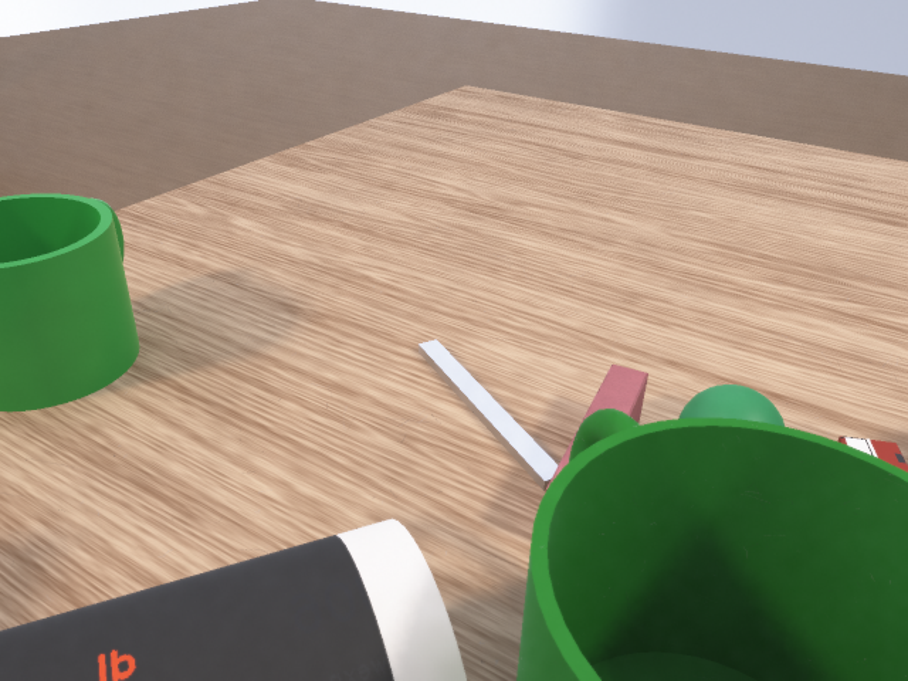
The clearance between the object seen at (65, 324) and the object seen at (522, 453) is 134 mm.
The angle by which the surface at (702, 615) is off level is 90°.
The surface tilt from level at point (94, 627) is 16°.
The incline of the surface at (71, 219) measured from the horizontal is 90°.
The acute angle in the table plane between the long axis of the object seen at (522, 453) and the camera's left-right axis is 62°.
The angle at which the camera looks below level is 32°.
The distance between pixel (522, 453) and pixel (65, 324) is 196 mm.
